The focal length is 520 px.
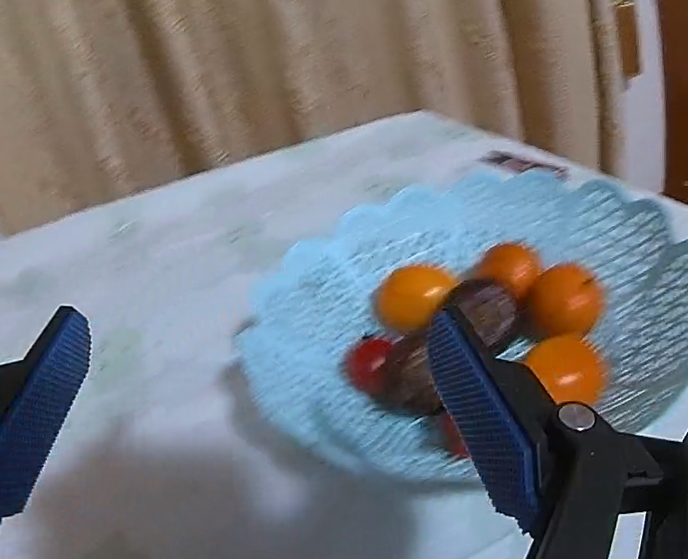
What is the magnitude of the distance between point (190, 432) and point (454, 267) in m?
0.176

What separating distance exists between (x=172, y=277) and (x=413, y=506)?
0.920ft

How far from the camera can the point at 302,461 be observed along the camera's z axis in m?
0.227

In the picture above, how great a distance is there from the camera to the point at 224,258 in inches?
16.15

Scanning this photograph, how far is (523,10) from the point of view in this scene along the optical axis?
80.8 centimetres

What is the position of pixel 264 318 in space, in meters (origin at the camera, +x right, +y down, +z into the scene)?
(-0.037, 0.019, 0.243)

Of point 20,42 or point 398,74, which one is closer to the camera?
point 20,42

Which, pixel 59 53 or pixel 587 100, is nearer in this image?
pixel 59 53

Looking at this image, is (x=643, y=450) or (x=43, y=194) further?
(x=43, y=194)

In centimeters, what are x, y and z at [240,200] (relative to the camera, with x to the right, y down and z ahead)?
(-10.3, -7.9, 50.5)

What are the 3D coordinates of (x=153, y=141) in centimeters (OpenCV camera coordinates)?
(-30.0, -21.6, 75.4)

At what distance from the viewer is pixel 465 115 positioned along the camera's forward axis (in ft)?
2.887

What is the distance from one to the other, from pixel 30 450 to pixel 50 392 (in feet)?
0.047

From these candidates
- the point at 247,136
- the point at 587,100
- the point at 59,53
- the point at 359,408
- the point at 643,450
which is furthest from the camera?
the point at 587,100

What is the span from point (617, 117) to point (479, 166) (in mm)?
669

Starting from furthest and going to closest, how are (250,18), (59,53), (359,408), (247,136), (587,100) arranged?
(587,100) → (247,136) → (250,18) → (59,53) → (359,408)

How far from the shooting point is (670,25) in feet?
3.749

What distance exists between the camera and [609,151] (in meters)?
0.953

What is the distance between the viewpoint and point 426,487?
0.203 meters

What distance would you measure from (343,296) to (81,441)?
6.66 inches

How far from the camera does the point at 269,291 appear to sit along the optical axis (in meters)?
0.256

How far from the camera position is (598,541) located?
57 millimetres

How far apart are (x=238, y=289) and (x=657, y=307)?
0.898ft
